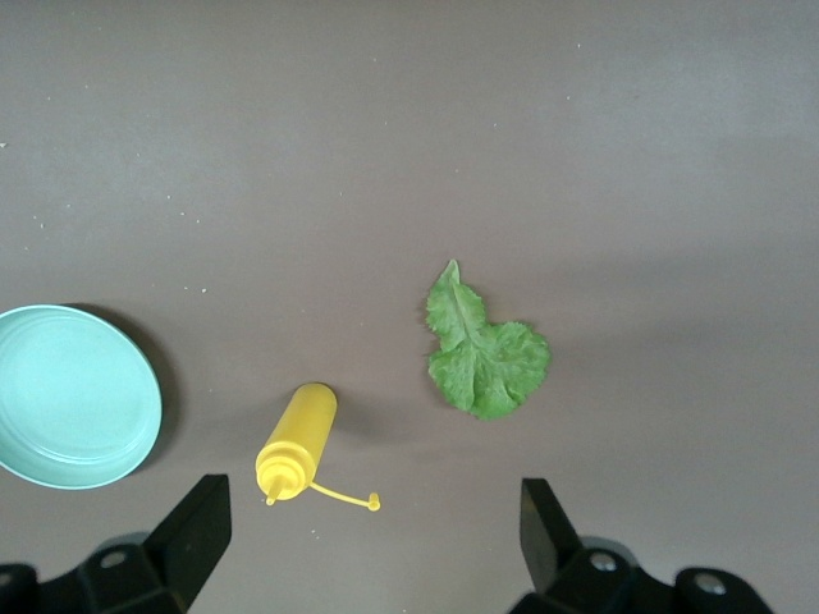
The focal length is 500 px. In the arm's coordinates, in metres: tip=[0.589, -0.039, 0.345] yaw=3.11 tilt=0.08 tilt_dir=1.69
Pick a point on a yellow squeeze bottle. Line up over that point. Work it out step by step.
Yellow squeeze bottle: pixel (288, 459)
Where the gripper would land: (394, 303)
Gap right in the picture ~ -0.082 m
Gap up in the picture ~ -0.095 m
Picture right, in the arm's axes = (cos(yaw), sin(yaw)) = (cos(3.11), sin(3.11)) = (-1.000, 0.032)
Picture up, in the arm's axes = (-sin(yaw), cos(yaw)) = (-0.032, -1.000)
Move = gap right * picture right + gap up * picture up = -0.082 * (-1.000, 0.032) + (-0.095) * (-0.032, -1.000) = (0.085, 0.092) m
Target = tip + move = (0.589, -0.039) + (0.085, 0.092) = (0.674, 0.053) m
Distance to move = sqrt(0.085**2 + 0.092**2) = 0.125 m
Lined up already (within 0.02 m)? 0.125 >= 0.02, so no
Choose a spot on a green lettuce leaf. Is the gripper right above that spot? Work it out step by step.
Green lettuce leaf: pixel (488, 365)
Where the gripper would land: (394, 303)
Gap right in the picture ~ 0.095 m
Gap up in the picture ~ -0.064 m
Picture right, in the arm's axes = (cos(yaw), sin(yaw)) = (cos(3.11), sin(3.11)) = (-1.000, 0.032)
Picture up, in the arm's axes = (-sin(yaw), cos(yaw)) = (-0.032, -1.000)
Move = gap right * picture right + gap up * picture up = 0.095 * (-1.000, 0.032) + (-0.064) * (-0.032, -1.000) = (-0.093, 0.067) m
Target = tip + move = (0.589, -0.039) + (-0.093, 0.067) = (0.496, 0.028) m
Distance to move = sqrt((-0.093)**2 + 0.067**2) = 0.115 m
Lined up (within 0.02 m)? 0.115 >= 0.02, so no
